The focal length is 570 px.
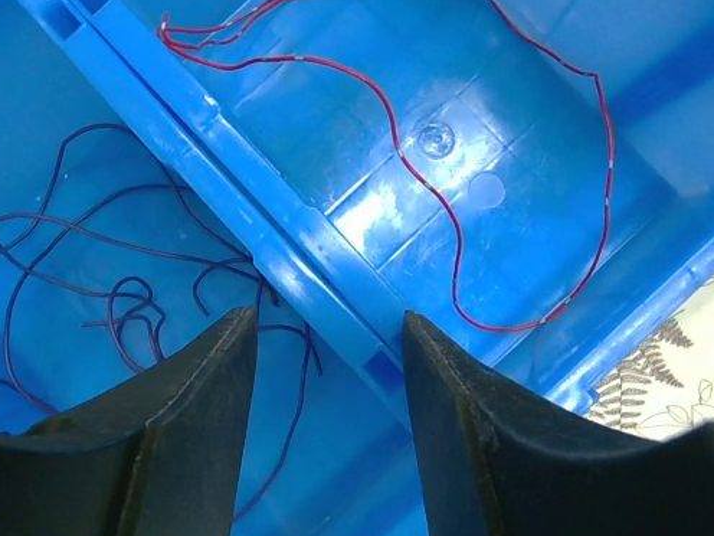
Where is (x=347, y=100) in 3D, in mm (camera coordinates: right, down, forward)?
(-4, -78, 262)

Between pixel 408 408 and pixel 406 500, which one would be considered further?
pixel 406 500

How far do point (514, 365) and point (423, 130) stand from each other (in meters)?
0.11

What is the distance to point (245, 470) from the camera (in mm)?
258

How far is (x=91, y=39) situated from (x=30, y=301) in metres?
0.15

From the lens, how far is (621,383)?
10.22 inches

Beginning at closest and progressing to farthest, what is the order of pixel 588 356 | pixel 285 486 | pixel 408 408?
pixel 408 408 < pixel 588 356 < pixel 285 486

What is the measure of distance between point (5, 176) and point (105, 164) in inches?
1.67

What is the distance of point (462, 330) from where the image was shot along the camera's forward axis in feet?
0.85

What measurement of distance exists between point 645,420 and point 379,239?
145 mm

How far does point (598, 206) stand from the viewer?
260 millimetres

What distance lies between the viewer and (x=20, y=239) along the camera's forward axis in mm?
256

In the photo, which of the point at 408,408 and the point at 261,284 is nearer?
the point at 408,408

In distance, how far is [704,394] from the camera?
10.19 inches

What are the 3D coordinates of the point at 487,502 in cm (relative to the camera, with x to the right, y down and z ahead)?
(1.6, 2.9, 7.1)

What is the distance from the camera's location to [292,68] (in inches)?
10.32

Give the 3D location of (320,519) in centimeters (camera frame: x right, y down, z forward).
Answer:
(-1.7, 11.4, 25.6)

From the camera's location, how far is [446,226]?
26.0 centimetres

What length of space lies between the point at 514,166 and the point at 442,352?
0.17 meters

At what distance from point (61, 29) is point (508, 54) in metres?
0.19

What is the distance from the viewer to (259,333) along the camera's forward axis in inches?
10.19

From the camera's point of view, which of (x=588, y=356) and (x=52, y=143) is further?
(x=52, y=143)

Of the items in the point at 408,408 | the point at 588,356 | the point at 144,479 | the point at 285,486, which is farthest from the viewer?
the point at 285,486
